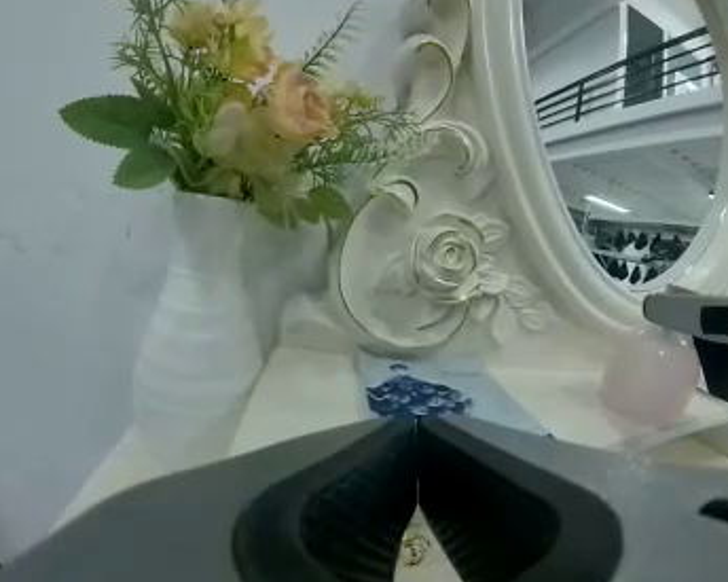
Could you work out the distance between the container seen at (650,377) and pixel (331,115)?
30.7 cm
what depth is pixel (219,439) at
20.1 cm
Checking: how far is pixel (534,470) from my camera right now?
6.7 cm
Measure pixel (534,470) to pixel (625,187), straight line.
441.2 cm
